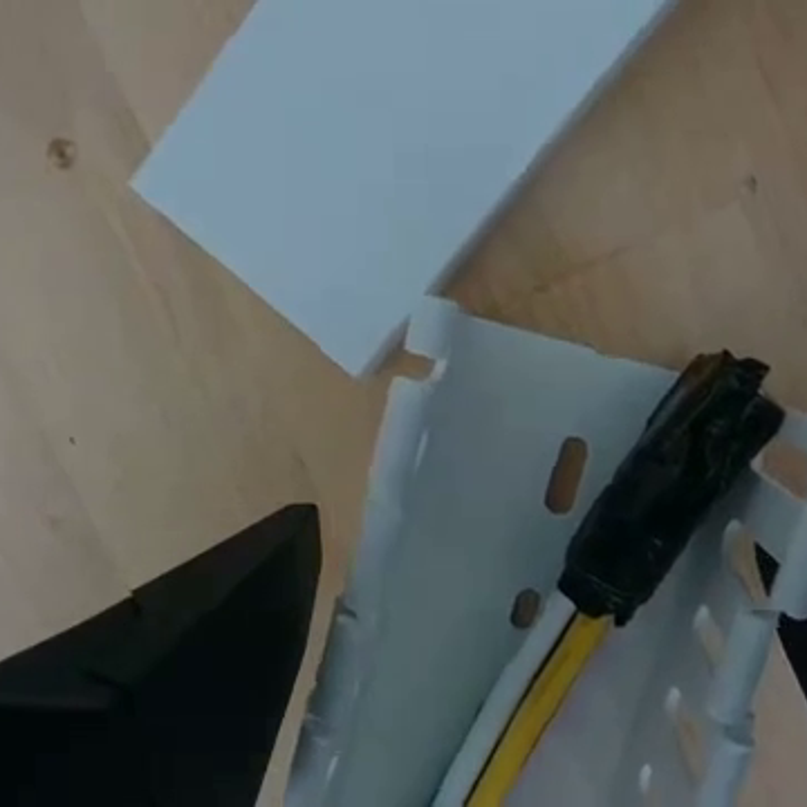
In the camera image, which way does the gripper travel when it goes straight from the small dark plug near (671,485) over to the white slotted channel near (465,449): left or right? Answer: left
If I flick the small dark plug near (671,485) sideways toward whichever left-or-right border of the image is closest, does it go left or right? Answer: right
